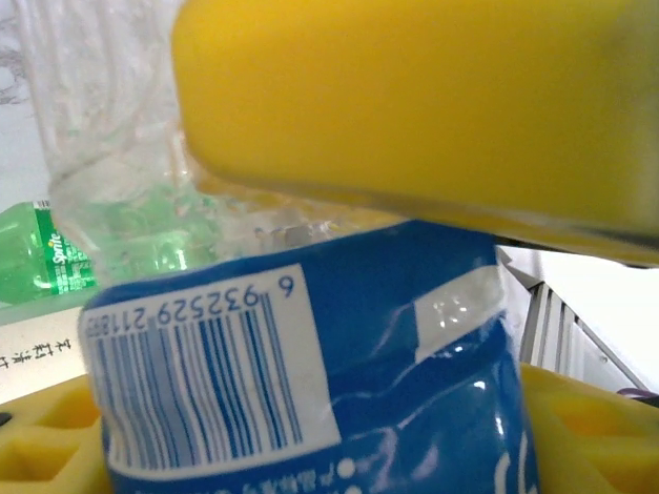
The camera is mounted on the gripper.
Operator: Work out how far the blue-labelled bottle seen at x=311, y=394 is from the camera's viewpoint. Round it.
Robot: 0.05 meters
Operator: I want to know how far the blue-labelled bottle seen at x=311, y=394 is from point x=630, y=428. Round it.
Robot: 0.05 meters
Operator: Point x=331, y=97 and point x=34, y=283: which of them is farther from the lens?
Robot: point x=34, y=283
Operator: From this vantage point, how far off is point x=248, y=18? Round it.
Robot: 0.03 meters
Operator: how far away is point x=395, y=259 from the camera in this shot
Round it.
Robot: 0.05 meters
